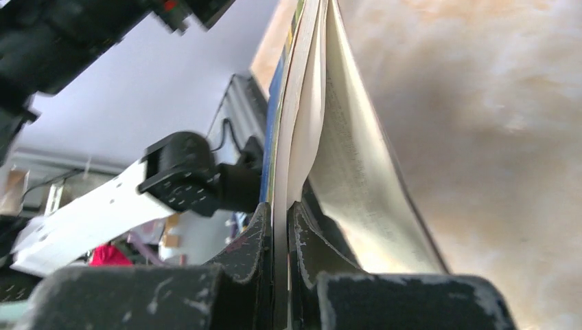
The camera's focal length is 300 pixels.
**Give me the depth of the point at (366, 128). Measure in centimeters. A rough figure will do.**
It's roughly 15 cm from the lens.

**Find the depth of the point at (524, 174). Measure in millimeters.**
Somewhere near 169 mm.

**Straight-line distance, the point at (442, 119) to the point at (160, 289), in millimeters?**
~230 mm

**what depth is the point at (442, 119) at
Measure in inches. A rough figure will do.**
9 in or so.

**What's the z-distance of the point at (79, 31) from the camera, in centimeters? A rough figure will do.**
Depth: 21 cm.

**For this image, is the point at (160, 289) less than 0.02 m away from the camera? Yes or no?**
No.

